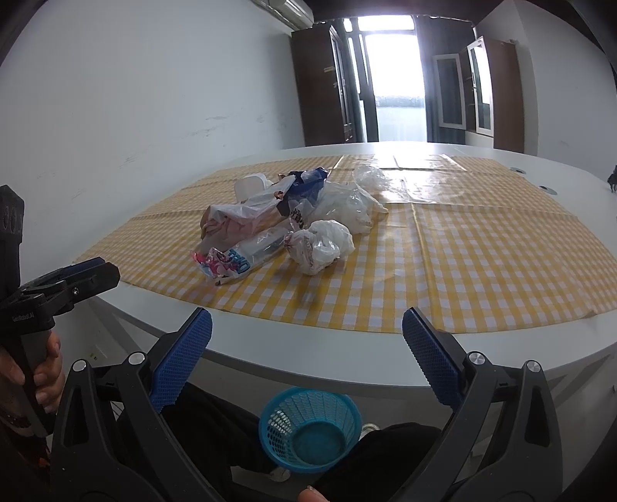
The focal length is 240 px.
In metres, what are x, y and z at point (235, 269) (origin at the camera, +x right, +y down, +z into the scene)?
(-0.082, 0.029, 0.260)

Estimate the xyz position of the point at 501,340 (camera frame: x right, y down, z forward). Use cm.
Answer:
(15.7, 7.8, 13.2)

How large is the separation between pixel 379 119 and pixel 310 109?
4.842 ft

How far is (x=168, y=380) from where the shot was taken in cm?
6.5

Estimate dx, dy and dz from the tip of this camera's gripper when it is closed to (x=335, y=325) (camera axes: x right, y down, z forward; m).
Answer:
(0.022, 0.030, 0.059)

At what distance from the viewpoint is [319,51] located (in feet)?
6.114

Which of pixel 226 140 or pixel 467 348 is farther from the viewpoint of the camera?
pixel 226 140

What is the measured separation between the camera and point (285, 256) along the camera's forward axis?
0.956ft

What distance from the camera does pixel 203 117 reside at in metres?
1.038

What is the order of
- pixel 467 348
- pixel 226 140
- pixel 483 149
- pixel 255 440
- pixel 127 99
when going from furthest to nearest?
pixel 226 140 > pixel 483 149 > pixel 127 99 > pixel 255 440 > pixel 467 348

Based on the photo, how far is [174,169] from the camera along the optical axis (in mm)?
921

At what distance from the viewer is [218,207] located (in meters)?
0.294

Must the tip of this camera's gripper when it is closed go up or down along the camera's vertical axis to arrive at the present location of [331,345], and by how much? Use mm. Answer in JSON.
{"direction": "down", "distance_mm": 41}

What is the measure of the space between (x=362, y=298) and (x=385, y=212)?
0.635 ft

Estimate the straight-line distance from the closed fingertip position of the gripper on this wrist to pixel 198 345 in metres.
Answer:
0.063

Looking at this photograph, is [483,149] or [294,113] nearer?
[483,149]

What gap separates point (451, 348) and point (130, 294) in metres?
0.359

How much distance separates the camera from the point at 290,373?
0.154 metres

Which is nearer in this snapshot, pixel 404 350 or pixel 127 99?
pixel 404 350

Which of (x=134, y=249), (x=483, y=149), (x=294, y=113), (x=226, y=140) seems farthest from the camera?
(x=294, y=113)

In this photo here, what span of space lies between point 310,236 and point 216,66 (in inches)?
56.28

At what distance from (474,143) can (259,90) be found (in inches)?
95.62

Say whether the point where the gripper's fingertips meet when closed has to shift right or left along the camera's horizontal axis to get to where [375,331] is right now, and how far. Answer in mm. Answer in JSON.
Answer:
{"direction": "right", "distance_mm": 53}

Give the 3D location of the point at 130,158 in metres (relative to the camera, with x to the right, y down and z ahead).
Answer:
(-0.688, -0.335, 0.687)

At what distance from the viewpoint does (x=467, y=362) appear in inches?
2.42

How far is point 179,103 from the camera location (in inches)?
34.13

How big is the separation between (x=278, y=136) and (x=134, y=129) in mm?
1372
